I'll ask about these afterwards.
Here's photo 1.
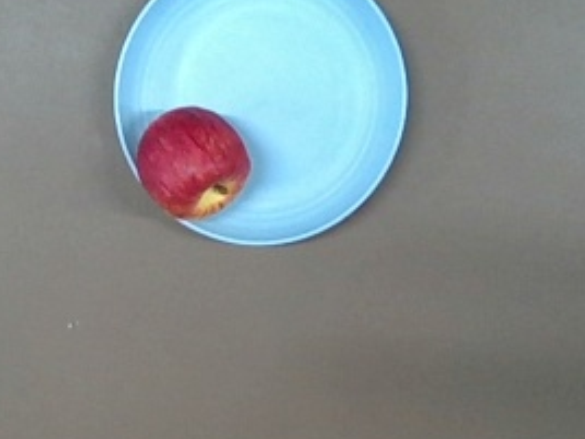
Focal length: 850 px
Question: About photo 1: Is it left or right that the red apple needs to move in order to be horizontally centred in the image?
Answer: Right

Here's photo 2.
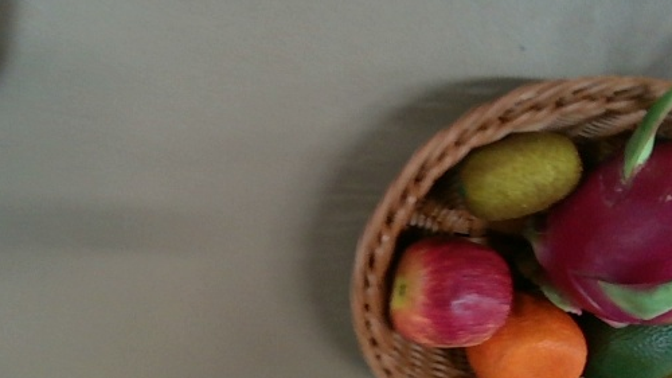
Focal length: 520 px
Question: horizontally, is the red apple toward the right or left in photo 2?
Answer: Right

